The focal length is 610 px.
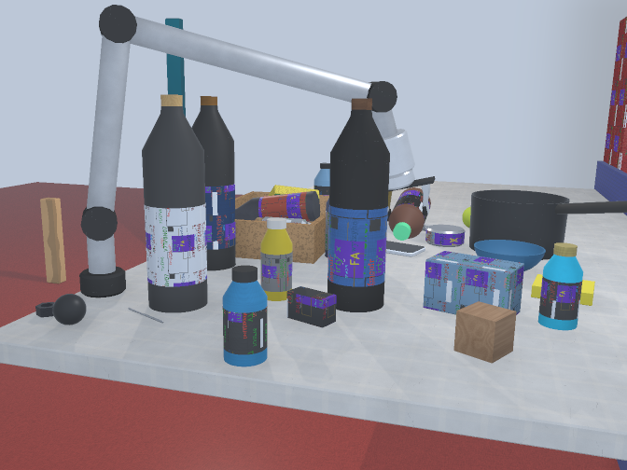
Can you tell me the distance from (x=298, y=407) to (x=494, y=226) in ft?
2.332

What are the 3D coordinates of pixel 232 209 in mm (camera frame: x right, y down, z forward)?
(-148, -47, 1113)

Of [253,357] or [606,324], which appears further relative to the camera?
[606,324]

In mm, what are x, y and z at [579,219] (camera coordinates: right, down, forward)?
(735, -42, 1663)

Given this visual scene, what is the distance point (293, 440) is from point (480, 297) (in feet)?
3.322

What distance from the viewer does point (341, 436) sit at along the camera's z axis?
67.95 inches

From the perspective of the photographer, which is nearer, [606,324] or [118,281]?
[606,324]

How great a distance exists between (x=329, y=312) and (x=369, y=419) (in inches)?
8.54

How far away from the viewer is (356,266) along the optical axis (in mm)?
884

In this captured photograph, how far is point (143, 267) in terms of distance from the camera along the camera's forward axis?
44.30 inches

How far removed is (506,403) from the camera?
0.633 m

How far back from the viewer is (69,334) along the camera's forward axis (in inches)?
31.57

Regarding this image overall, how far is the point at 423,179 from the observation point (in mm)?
1094

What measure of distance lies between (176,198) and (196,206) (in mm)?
33

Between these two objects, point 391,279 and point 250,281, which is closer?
point 250,281

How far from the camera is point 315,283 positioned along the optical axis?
1.038 m

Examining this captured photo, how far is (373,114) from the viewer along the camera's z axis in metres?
1.049
